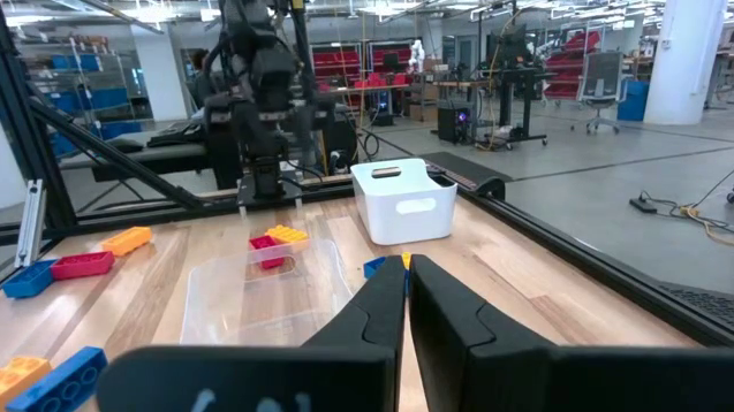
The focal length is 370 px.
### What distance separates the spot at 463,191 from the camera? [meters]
I'd say 0.737 m.

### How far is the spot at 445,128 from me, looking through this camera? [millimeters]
About 4750 mm from the camera.

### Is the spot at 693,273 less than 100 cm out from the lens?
Nope.

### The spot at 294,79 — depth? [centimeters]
Roughly 55.5 cm.

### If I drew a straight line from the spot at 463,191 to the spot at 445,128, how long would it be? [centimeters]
roughly 420.5 cm

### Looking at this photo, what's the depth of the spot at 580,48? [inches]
182.9 in or so.

